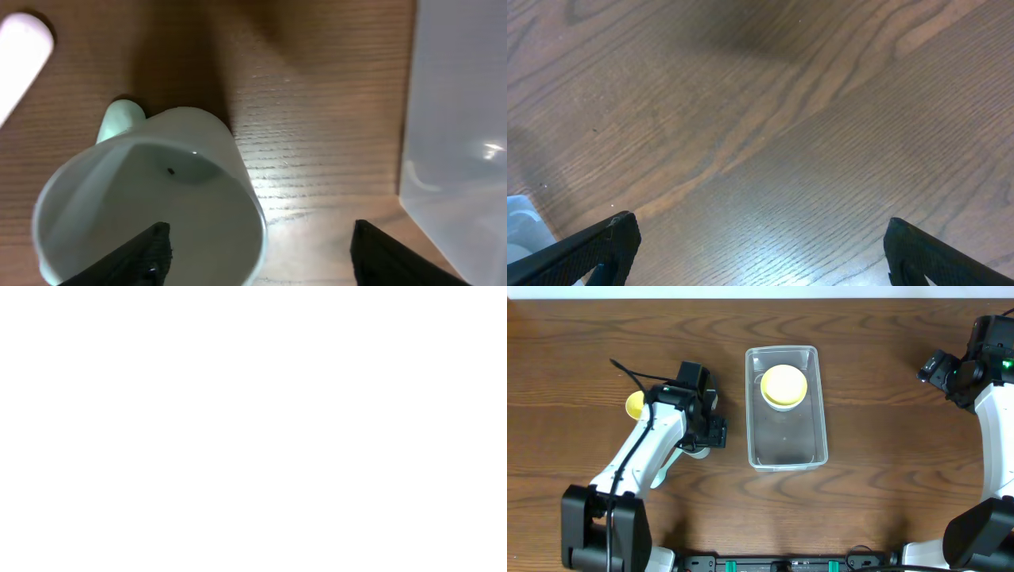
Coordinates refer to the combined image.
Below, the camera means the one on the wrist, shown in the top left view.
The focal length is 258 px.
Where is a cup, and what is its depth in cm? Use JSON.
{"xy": [152, 199], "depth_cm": 14.4}
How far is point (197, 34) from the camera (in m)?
0.140
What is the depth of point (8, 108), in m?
0.141
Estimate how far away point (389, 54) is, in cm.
15.5
